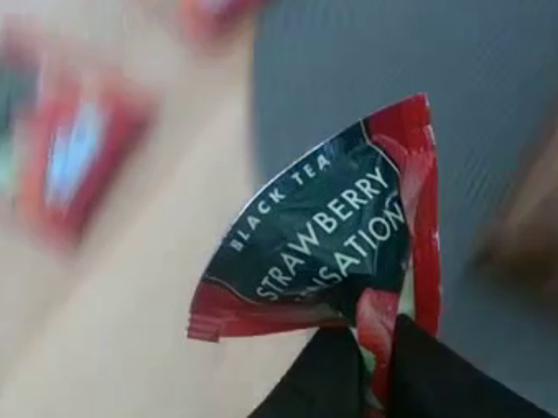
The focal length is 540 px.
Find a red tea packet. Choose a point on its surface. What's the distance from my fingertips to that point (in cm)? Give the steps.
Where the fingertips would meet: pixel (360, 329), depth ≈ 11.0 cm
Red tea packet: pixel (326, 260), depth ≈ 9.4 cm
Ahead = object depth - fingertip depth = 9.4 - 11.0 = -1.6 cm
Right of the fingertips ≈ -0.7 cm
Down from the fingertips ≈ -1.5 cm
Total distance = sqrt(ahead^2 + right^2 + down^2) = sqrt((-1.6)^2 + (-0.7)^2 + (-1.5)^2) = 2.3 cm
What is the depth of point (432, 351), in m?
0.08
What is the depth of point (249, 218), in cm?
9.5
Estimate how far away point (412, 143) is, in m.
0.10
